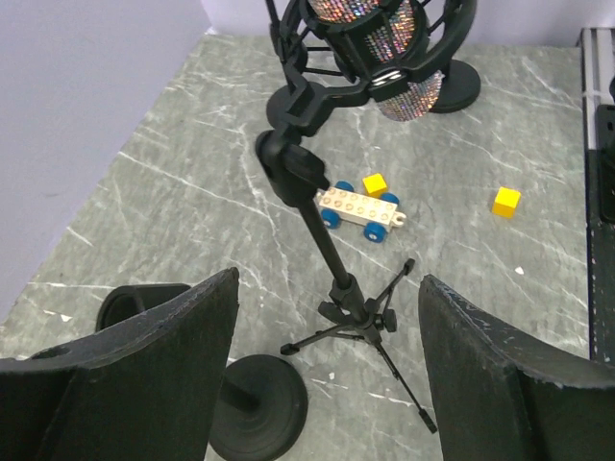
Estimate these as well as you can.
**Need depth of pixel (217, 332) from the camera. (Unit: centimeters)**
12.8cm

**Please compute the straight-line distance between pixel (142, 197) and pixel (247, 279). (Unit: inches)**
9.3in

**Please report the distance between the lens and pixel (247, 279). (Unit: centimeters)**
53.3cm

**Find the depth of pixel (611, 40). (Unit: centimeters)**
62.2cm

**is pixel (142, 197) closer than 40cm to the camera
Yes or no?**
No

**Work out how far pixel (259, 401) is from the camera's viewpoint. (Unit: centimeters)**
43.0cm

